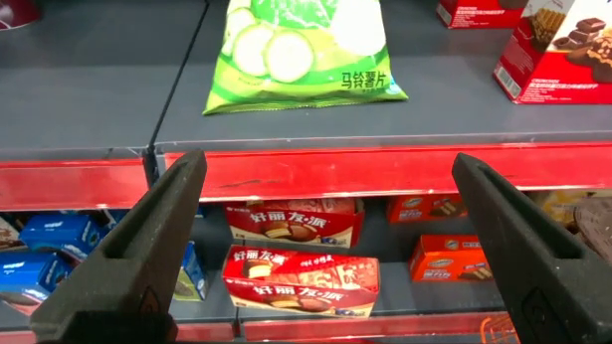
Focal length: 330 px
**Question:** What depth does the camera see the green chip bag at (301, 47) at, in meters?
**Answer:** Roughly 0.253 meters

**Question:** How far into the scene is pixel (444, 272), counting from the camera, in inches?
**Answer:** Roughly 23.2 inches

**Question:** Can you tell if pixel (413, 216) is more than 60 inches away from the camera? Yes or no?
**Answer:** No

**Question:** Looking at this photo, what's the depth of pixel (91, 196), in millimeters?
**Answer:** Roughly 267 millimeters

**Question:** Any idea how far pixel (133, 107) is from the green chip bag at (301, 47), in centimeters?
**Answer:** Roughly 16.2 centimeters

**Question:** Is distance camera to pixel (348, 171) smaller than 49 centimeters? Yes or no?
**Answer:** Yes

